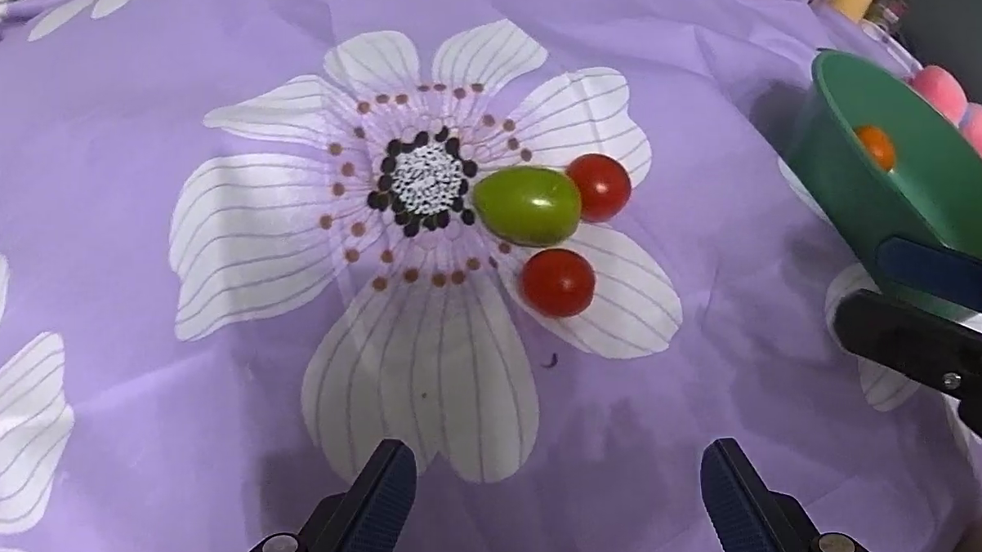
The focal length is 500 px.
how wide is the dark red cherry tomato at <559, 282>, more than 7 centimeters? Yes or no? no
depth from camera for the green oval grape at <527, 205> 20.2 centimeters
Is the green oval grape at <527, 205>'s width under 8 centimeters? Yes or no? yes
